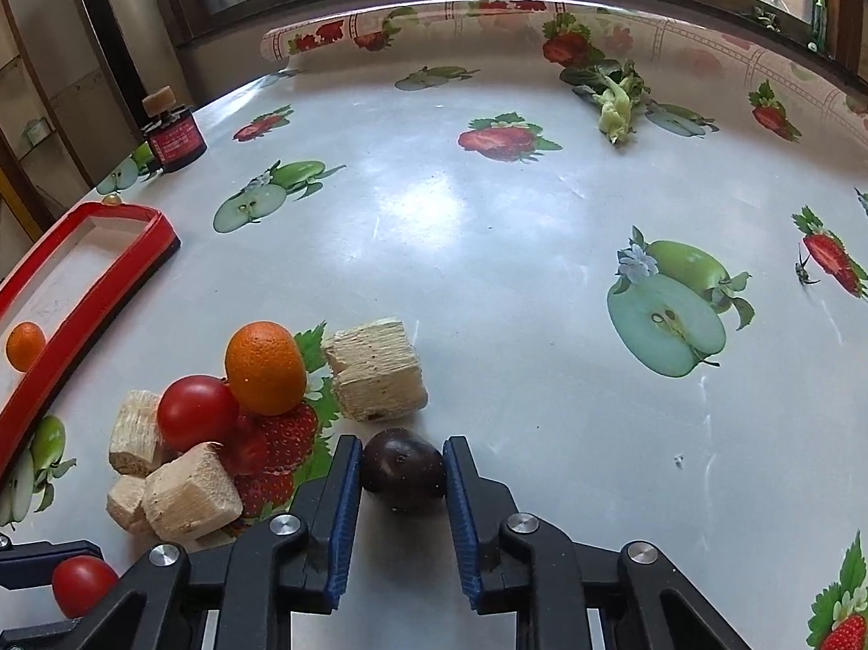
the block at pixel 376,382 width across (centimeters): 2.8
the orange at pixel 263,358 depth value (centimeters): 13.6
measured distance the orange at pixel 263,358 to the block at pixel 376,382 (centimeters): 4.3
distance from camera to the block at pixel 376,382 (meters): 0.125
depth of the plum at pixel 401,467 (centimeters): 11.0
